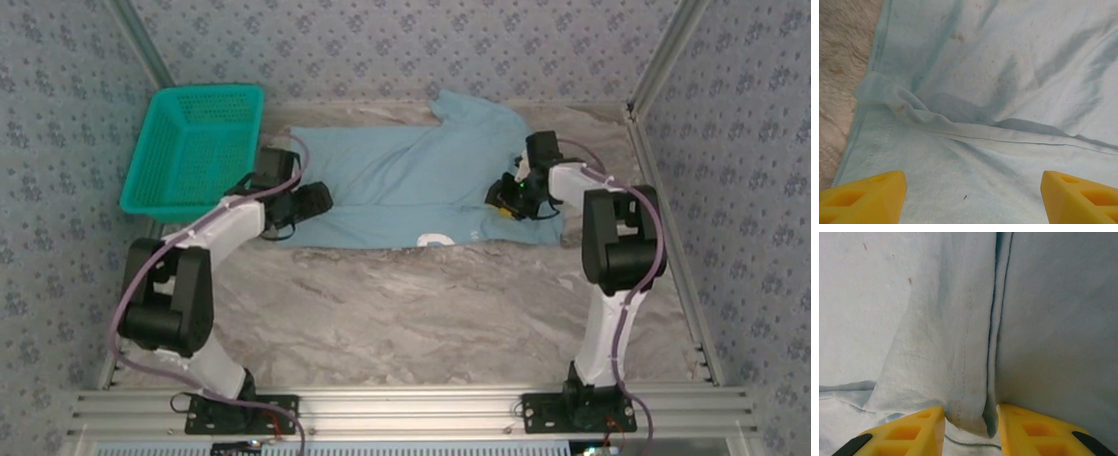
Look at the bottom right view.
i need the depth for pixel (972, 413)
[cm] Digits only.
9.0
Kindly provide the distance between the shirt located at (968, 372) and pixel (996, 259). [cm] Digits only.
5.4
What is the distance between the camera and the shirt located at (968, 372) (cm)? Digits only.
9.2
depth of pixel (1045, 398)
[cm] Digits only.
8.2
Estimate the camera's range to pixel (996, 259). [cm] Digits only.
7.6
please estimate depth for pixel (966, 317)
[cm] Digits only.
8.8
camera to pixel (986, 296) distance pls
[cm] Digits only.
8.1
Tell me the distance from the viewpoint to pixel (1048, 420). [cm] Digits only.
7.2
